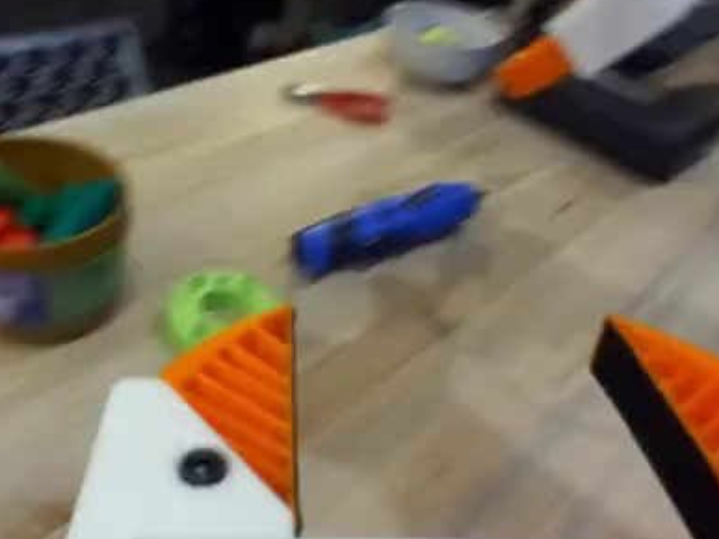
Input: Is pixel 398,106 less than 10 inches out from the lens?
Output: no
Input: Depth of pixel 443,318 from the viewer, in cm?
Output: 56.8 centimetres
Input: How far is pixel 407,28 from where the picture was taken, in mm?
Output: 872 millimetres
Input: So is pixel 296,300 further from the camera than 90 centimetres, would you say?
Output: no
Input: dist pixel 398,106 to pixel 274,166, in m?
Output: 0.230 metres
